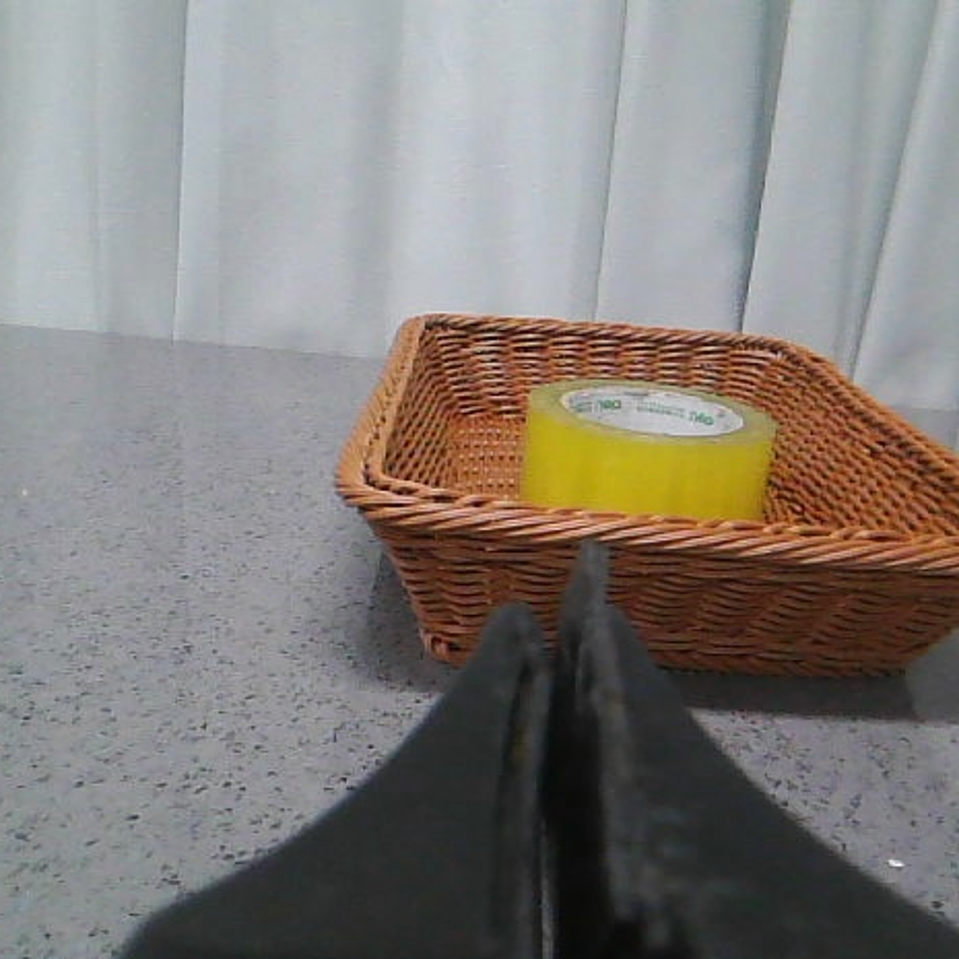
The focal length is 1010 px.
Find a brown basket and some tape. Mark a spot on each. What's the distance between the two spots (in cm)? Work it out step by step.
Brown basket: at (887, 541), depth: about 31.6 cm
Tape: at (640, 448), depth: about 40.2 cm
Offset across the image: about 7.6 cm
Depth offset = 40.2 - 31.6 = 8.6 cm
Distance = sqrt(offset across the image^2 + depth offset^2) = sqrt(7.6^2 + 8.6^2) = 11.5 cm
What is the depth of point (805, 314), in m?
0.789
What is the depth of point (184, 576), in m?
0.393
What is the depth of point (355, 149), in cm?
74.4
